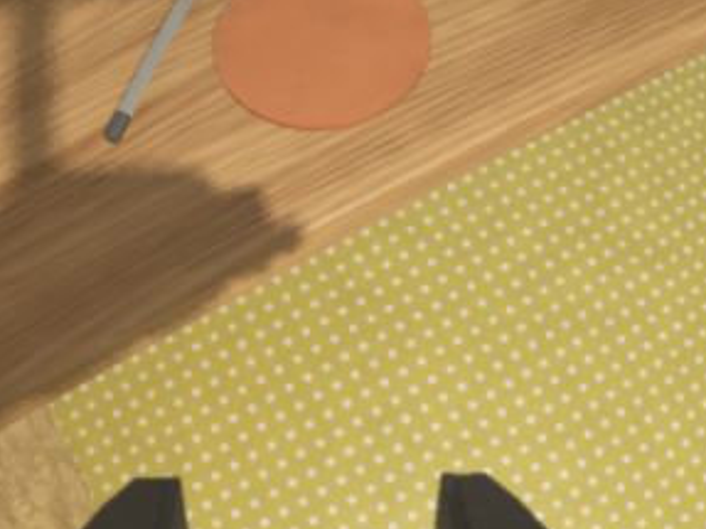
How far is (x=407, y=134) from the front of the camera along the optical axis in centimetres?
32.9

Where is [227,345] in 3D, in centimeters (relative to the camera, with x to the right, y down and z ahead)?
(-20.2, 13.0, 121.7)

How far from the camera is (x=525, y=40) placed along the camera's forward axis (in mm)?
345

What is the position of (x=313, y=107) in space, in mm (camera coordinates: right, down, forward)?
(-17, -69, 331)

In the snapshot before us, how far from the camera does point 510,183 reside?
1298 mm

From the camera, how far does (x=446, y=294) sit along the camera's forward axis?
1.23m

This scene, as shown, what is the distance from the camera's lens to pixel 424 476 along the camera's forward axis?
3.712 ft

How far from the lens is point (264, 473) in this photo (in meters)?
1.14

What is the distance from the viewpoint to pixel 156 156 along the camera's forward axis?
0.33 metres

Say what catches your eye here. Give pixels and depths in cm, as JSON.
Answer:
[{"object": "pencil", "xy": [163, 40], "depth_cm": 34.5}, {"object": "coaster", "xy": [323, 43], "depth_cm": 34.3}]

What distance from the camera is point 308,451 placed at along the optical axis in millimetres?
1152
